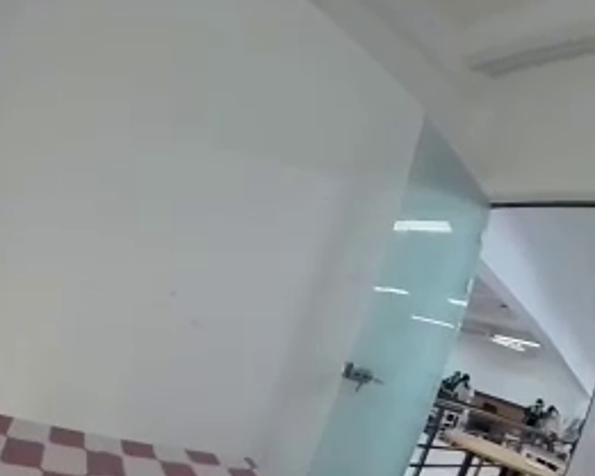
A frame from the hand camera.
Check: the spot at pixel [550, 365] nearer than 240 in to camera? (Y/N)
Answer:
Y.
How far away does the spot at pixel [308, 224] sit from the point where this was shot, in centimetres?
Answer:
~150.7 cm.
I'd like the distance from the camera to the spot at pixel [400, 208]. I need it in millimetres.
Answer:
~1741 mm.
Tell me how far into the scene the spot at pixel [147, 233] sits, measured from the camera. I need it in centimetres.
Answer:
~114.0 cm.
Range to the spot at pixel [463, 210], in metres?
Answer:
~2.066 m.
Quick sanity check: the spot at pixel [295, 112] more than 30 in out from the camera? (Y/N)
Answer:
Y.
